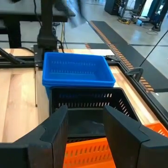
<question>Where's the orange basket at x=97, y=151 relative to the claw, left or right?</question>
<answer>Right, as far as I can tell.</answer>
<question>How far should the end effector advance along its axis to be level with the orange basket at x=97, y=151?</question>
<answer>About 8.1 cm along the axis.</answer>
